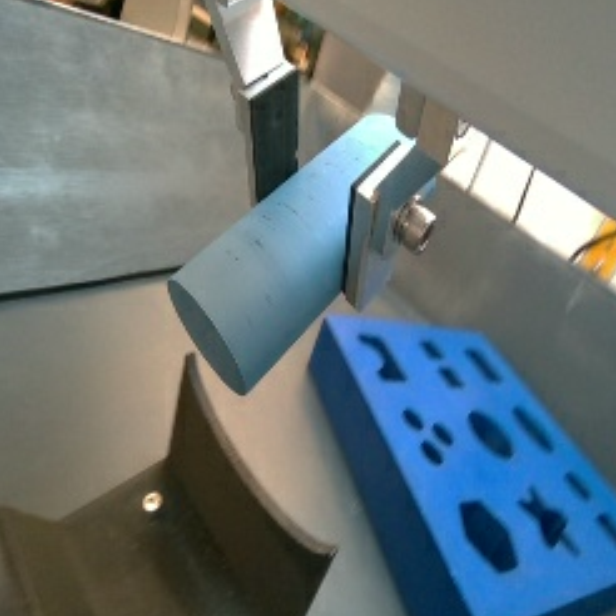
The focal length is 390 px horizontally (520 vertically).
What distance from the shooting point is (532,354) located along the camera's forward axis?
0.51 meters

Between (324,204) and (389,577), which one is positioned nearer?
(324,204)

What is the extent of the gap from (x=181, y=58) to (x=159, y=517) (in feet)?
1.33

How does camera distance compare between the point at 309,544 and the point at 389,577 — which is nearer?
the point at 309,544

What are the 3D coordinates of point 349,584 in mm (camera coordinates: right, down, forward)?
(28, 139, 260)

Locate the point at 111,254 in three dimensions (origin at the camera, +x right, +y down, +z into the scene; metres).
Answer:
(-0.189, -0.039, 0.370)

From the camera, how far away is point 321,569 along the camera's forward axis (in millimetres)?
186

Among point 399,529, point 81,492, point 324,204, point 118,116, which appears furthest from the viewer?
point 118,116

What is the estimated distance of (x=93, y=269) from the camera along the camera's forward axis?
1.168 feet

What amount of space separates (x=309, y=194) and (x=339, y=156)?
0.02 m

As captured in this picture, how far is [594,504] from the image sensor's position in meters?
0.34

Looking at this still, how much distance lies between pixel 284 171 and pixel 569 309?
477 mm

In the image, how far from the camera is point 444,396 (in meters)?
0.36

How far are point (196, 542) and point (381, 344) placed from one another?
22.5 cm

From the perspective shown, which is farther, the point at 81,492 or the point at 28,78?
the point at 28,78

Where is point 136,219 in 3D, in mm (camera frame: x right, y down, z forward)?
(-175, -68, 393)

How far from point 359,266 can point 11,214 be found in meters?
0.33

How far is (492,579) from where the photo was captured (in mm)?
241

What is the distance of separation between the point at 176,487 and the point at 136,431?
49mm

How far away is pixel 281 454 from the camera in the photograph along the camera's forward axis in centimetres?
31.4

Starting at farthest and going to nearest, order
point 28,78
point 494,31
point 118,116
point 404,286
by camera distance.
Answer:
point 404,286 > point 118,116 > point 28,78 > point 494,31

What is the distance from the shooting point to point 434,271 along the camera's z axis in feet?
1.88

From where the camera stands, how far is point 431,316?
0.57 m
